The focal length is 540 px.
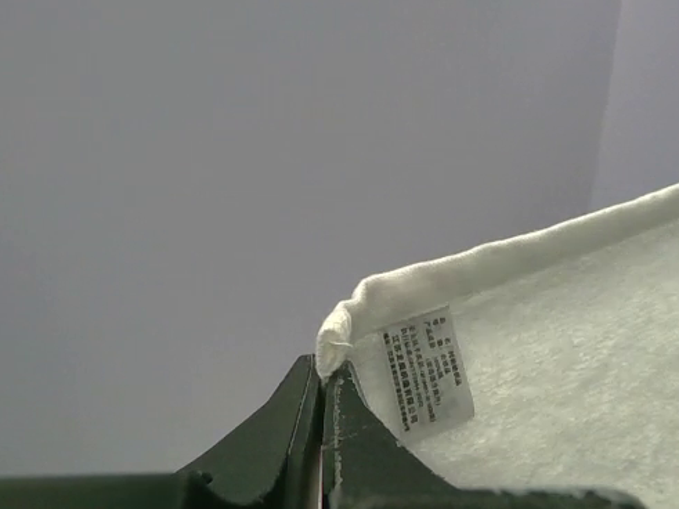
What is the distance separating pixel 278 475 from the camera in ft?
0.231

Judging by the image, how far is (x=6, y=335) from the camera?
0.523m

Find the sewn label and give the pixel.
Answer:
(426,371)

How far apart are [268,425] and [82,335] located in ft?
1.758

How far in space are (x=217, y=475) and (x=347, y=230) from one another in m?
0.619

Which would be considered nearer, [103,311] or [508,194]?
[103,311]

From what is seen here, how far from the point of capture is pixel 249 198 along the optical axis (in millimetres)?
602

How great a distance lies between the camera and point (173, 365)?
0.628m

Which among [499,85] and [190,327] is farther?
[499,85]

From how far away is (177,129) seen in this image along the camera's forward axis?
1.750 ft

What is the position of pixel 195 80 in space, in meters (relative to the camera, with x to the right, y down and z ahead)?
(-0.137, -0.165, 0.524)

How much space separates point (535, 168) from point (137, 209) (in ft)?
1.923

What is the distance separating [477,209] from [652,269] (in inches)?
23.82

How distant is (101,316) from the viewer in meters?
0.564

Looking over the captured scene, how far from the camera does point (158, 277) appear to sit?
0.581 m

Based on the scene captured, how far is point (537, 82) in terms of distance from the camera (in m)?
0.765

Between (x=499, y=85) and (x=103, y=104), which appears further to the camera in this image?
(x=499, y=85)

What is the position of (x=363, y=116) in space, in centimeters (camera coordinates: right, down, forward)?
(2.8, -16.1, 63.8)
